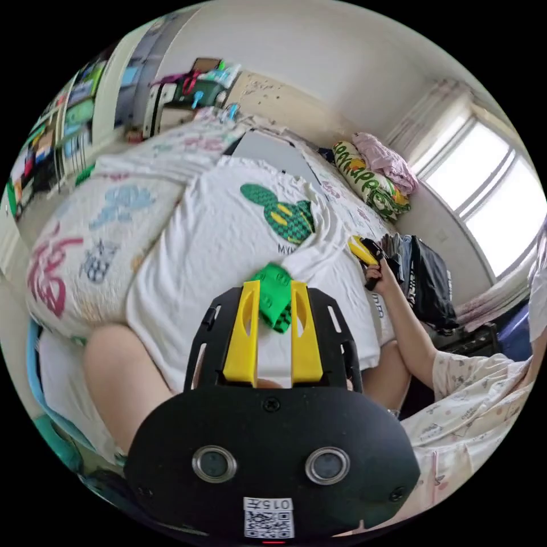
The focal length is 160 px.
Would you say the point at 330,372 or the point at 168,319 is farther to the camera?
the point at 168,319

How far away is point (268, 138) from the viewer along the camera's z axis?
4.330 ft

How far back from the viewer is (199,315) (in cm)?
32.2

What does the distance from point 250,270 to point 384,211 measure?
2052mm

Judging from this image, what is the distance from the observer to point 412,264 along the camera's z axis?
71.1 cm

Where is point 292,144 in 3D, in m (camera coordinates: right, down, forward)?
(0.226, -1.703, 1.604)

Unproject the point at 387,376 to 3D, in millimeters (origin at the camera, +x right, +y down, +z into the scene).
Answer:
(422, 364, 444)

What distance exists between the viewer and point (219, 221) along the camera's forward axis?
1.527ft

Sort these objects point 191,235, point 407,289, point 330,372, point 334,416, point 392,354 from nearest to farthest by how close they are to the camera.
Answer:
point 334,416
point 330,372
point 191,235
point 392,354
point 407,289

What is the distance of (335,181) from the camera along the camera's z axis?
1.452 metres

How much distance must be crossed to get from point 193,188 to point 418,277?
1.127 meters

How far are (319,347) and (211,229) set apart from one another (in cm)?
46.0

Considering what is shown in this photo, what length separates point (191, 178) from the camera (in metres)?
0.519

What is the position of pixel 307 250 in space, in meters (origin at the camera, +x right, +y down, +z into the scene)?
(0.120, -0.102, 0.569)

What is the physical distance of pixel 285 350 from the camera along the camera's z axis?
1.186 feet

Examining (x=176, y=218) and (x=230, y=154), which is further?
(x=230, y=154)

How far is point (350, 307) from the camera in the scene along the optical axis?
1.707ft

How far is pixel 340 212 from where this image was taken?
95.2 cm

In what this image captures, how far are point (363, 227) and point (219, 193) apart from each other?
100.0cm

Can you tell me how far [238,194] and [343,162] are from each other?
6.773ft

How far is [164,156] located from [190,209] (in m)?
0.520

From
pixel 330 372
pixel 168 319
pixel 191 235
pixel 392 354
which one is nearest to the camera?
pixel 330 372

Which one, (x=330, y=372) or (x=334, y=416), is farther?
(x=330, y=372)
